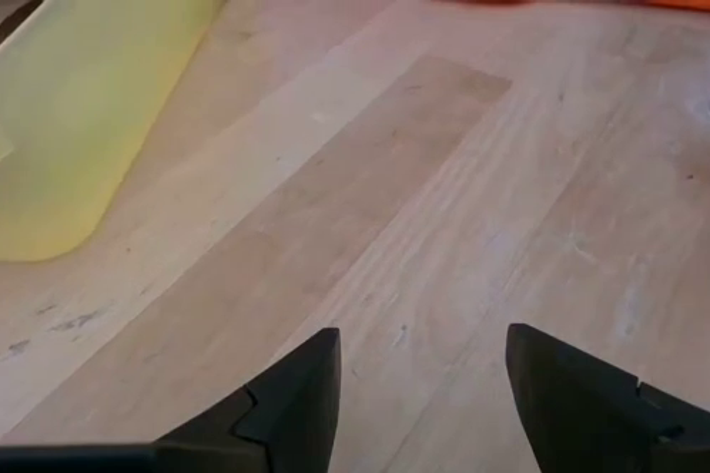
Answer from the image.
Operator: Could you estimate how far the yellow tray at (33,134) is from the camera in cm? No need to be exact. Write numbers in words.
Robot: fourteen centimetres
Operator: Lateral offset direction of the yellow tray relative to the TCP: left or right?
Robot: left
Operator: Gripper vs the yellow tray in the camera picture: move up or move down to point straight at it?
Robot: up
